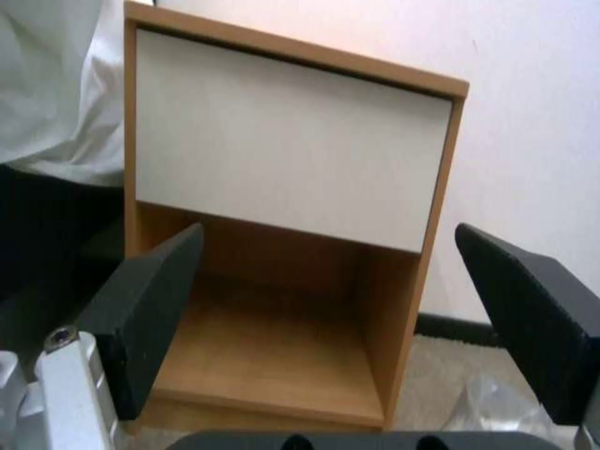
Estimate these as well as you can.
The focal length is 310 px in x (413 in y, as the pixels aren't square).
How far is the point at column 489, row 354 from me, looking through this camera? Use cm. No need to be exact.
The camera is 77 centimetres from the point at column 489, row 354.

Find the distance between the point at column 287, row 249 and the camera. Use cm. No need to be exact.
That's 71 centimetres.

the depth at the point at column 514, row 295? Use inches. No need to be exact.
It's roughly 3 inches from the lens.

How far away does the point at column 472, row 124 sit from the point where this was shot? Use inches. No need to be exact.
27 inches or so.

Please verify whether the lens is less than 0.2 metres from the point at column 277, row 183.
no

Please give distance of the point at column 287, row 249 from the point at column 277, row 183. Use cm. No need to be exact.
35 centimetres

